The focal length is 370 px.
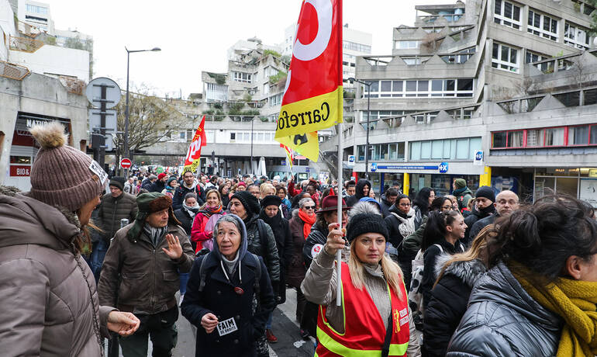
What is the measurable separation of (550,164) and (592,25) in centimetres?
2368

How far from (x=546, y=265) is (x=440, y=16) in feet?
234

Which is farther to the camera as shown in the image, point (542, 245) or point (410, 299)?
point (410, 299)

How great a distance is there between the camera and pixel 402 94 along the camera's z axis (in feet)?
133

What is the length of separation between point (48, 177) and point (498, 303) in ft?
6.74

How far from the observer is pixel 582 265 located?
5.14 feet

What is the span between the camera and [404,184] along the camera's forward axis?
3450 centimetres

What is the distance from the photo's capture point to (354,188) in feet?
31.0

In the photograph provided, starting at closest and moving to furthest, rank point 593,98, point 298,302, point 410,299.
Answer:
point 410,299, point 298,302, point 593,98

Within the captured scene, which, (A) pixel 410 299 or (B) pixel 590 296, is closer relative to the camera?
(B) pixel 590 296

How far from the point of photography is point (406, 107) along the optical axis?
133 feet

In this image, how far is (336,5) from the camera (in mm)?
2936

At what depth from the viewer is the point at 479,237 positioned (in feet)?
7.91

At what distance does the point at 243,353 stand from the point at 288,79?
7.94 feet

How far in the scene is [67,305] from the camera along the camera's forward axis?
1.53 m

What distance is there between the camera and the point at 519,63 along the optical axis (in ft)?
109

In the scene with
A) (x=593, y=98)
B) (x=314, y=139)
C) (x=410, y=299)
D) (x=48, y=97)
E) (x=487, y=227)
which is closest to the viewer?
(x=487, y=227)

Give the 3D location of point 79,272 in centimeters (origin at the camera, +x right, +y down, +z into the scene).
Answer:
(-100, 43, 168)

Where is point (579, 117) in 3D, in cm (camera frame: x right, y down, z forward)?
(1605, -347, 2108)

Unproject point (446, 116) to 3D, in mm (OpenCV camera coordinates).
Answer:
(12165, -5140, 30406)

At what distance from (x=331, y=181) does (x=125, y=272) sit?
121 feet

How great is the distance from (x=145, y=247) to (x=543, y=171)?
27498 millimetres
